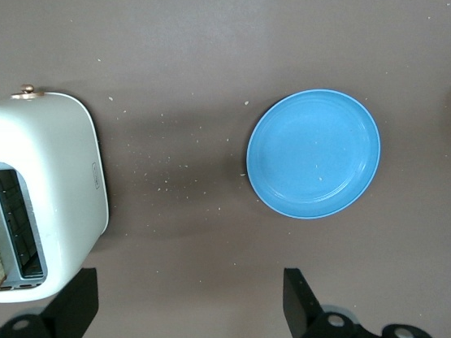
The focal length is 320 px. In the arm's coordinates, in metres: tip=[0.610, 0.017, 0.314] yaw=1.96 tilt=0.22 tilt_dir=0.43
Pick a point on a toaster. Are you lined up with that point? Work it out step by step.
Toaster: at (28, 145)
Where the gripper would land: (201, 131)
Offset right in the image ≈ -0.170 m
Offset up in the image ≈ 0.028 m (measured parallel to the ground, though from here the point appears below the landing spot)
Image right, in the arm's axes = (cos(yaw), sin(yaw)) = (cos(1.96), sin(1.96)) = (-0.379, 0.925)
Image up, in the arm's axes = (-sin(yaw), cos(yaw)) = (-0.925, -0.379)
Move = offset right · image right + offset up · image up = -0.170 · (-0.379, 0.925) + 0.028 · (-0.925, -0.379) = (0.039, -0.168) m
Target = tip + move = (0.610, 0.017) + (0.039, -0.168) = (0.649, -0.151) m
Distance to move = √(0.039² + (-0.168)²) = 0.172 m
Lined up (within 0.02 m)? 0.172 ≥ 0.02, so no
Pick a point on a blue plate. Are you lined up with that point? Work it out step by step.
Blue plate: at (314, 149)
Where the gripper would land: (201, 131)
Offset right in the image ≈ 0.170 m
Offset up in the image ≈ -0.031 m
Image right, in the arm's axes = (cos(yaw), sin(yaw)) = (cos(1.96), sin(1.96)) = (-0.379, 0.925)
Image up, in the arm's axes = (-sin(yaw), cos(yaw)) = (-0.925, -0.379)
Move = offset right · image right + offset up · image up = 0.170 · (-0.379, 0.925) + (-0.031) · (-0.925, -0.379) = (-0.036, 0.169) m
Target = tip + move = (0.610, 0.017) + (-0.036, 0.169) = (0.574, 0.186) m
Distance to move = √((-0.036)² + 0.169²) = 0.173 m
Lined up (within 0.02 m)? 0.173 ≥ 0.02, so no
